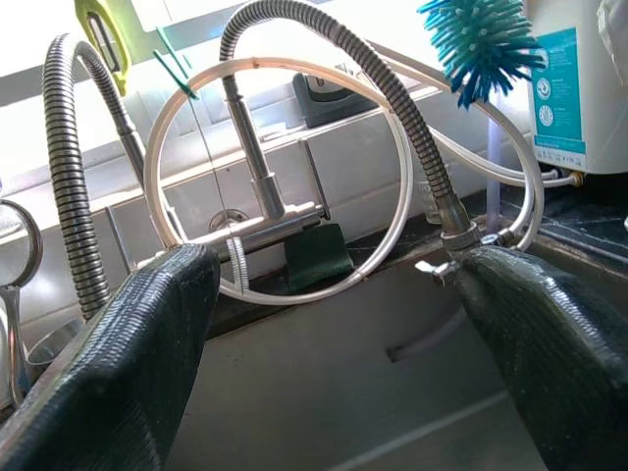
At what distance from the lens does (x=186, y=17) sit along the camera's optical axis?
1.122 feet

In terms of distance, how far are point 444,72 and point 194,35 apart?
0.737ft

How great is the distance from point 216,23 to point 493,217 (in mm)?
308

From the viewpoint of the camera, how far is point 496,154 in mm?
369

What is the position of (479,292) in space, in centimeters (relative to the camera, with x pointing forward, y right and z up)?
(9.0, 3.9, -1.3)

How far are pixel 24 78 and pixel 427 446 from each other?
0.54 meters

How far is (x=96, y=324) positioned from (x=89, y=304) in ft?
0.44

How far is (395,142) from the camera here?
38.9 cm

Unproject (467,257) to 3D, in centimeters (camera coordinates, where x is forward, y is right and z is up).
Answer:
(9.5, 3.8, -0.5)

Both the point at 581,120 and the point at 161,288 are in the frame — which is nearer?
the point at 161,288

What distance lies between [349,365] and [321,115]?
26.4 cm

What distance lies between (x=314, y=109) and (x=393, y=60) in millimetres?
164

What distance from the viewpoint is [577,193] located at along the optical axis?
0.35 metres

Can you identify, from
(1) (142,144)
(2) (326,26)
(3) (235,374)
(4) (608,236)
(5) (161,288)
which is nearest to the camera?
(5) (161,288)

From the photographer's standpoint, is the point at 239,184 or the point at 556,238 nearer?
the point at 556,238

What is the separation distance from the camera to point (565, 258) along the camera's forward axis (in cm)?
29.9

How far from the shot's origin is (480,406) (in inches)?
17.74

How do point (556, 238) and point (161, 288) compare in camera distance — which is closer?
point (161, 288)

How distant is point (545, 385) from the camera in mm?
67

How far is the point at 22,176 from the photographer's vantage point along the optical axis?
39.3 centimetres

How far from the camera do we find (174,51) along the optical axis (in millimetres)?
347

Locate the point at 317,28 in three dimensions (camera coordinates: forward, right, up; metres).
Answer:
(0.252, 0.004, 0.136)

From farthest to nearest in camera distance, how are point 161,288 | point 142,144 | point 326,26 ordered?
1. point 142,144
2. point 326,26
3. point 161,288
